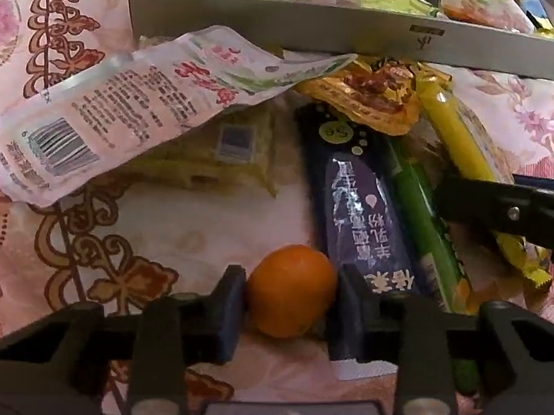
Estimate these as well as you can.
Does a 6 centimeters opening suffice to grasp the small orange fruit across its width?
yes
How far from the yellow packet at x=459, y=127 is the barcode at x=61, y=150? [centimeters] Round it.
approx. 17 centimeters
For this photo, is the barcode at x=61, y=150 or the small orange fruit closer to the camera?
the small orange fruit
